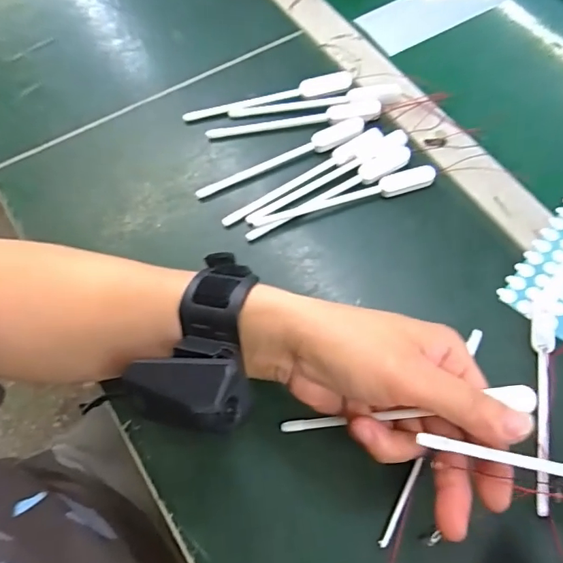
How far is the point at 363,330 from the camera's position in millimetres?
233

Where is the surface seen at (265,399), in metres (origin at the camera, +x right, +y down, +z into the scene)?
(-0.009, 0.077, 0.315)

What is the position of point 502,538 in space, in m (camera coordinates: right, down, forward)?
(0.128, 0.149, 0.262)

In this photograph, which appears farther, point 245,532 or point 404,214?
point 404,214

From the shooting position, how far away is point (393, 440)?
0.24 m

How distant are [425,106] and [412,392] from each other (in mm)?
289

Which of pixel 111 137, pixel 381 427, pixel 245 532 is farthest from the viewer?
pixel 111 137

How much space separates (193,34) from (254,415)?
1.214 feet

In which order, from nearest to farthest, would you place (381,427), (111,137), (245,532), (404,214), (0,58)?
(381,427) < (245,532) < (404,214) < (111,137) < (0,58)

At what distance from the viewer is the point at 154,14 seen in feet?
1.68

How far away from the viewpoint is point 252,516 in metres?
0.29

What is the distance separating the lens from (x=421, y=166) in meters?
0.38

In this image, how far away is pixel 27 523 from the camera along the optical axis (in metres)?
0.30

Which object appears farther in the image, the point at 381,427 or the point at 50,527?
the point at 50,527

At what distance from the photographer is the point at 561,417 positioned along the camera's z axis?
285mm

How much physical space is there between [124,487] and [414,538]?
11.26 inches

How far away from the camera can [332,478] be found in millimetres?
292

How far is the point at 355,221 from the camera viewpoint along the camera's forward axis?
1.237 ft

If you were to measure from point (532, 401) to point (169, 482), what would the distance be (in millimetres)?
213

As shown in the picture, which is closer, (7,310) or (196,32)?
(7,310)

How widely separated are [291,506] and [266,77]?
350 millimetres

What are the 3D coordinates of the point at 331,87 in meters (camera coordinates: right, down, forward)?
(0.046, -0.166, 0.426)

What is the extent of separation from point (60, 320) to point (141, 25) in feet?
1.12
